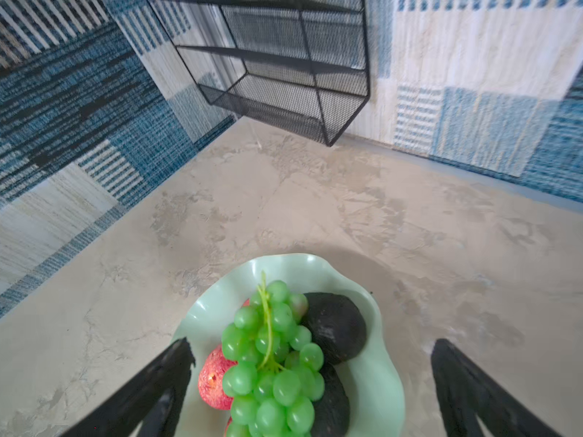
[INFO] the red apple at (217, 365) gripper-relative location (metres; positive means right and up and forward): -0.090, -0.142, 0.092
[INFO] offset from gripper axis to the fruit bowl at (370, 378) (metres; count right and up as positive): 0.054, -0.132
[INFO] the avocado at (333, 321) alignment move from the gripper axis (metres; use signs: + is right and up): 0.021, -0.090
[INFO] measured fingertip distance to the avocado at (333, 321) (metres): 0.132
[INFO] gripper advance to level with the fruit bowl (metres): 0.072
